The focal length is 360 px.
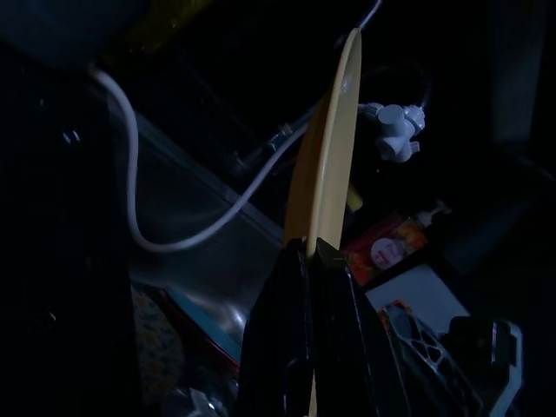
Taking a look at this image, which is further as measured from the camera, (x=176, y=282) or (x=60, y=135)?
(x=176, y=282)

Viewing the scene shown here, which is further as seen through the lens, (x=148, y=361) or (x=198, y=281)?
(x=198, y=281)

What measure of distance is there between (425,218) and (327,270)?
2.336ft

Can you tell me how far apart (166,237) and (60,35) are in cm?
29.5

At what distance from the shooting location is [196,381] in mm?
408

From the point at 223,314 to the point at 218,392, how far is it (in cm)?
22.4

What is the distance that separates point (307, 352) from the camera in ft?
0.218

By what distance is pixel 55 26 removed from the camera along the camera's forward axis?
239mm

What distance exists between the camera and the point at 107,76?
327mm

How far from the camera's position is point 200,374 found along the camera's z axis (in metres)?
0.421

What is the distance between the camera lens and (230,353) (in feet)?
1.621

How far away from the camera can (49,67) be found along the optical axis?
261 millimetres

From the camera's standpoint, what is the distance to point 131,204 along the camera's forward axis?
394mm

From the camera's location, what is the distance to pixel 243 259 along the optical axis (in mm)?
612

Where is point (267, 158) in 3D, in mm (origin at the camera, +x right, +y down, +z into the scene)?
(-21, -79, 545)

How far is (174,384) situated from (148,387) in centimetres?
3.1

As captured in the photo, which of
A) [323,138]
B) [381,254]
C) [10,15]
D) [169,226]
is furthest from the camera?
[381,254]

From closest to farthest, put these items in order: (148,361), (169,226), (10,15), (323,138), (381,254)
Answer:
1. (323,138)
2. (10,15)
3. (148,361)
4. (169,226)
5. (381,254)

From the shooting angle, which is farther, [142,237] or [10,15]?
[142,237]

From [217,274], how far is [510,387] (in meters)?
0.461

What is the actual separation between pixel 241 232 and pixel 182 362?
0.718 ft

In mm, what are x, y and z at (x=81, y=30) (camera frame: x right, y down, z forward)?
(-142, -128, 248)

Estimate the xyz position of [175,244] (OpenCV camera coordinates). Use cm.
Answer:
(-14.6, 4.9, 48.6)
